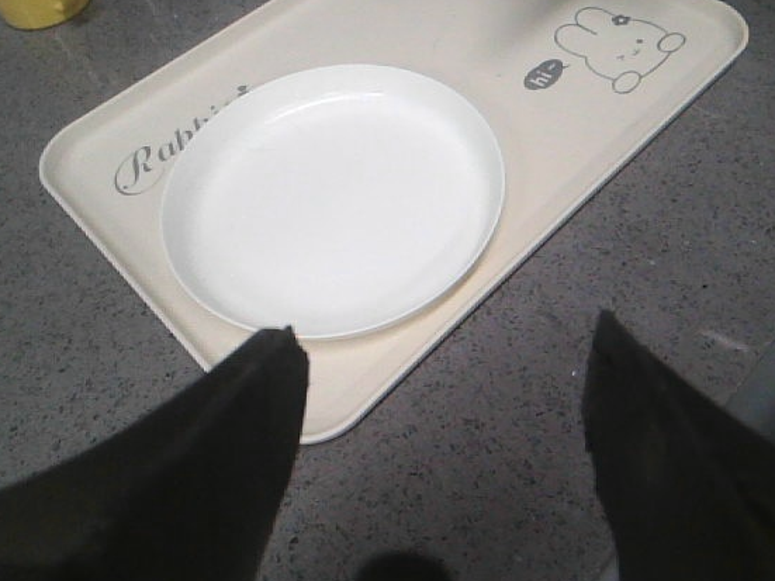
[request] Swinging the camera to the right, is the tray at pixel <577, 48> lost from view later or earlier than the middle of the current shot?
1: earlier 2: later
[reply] 2: later
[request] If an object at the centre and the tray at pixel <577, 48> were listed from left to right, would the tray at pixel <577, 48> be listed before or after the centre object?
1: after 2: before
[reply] 1: after
